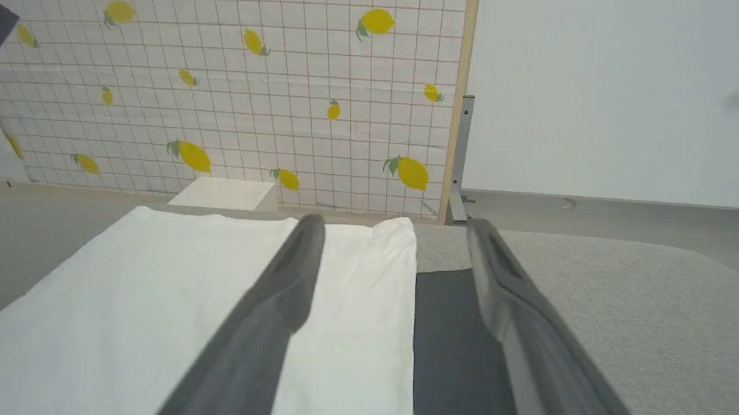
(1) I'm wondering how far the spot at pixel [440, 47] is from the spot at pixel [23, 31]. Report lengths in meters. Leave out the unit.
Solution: 1.013
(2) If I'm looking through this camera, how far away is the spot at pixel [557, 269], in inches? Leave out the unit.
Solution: 14.8
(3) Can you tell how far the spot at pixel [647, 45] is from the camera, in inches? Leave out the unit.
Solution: 33.4
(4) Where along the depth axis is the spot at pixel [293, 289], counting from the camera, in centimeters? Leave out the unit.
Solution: 8.1
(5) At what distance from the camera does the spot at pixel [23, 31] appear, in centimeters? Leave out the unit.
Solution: 85.7
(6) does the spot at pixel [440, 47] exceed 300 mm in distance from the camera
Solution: yes
